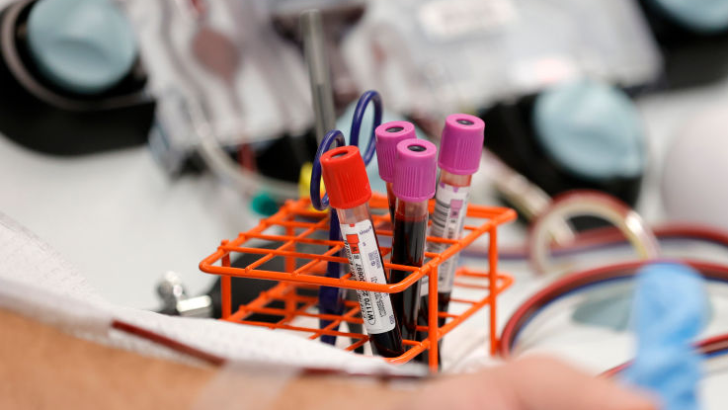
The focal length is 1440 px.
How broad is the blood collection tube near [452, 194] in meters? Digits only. 0.015
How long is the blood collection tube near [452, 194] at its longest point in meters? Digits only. 0.096
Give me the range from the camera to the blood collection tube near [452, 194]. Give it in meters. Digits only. 0.655
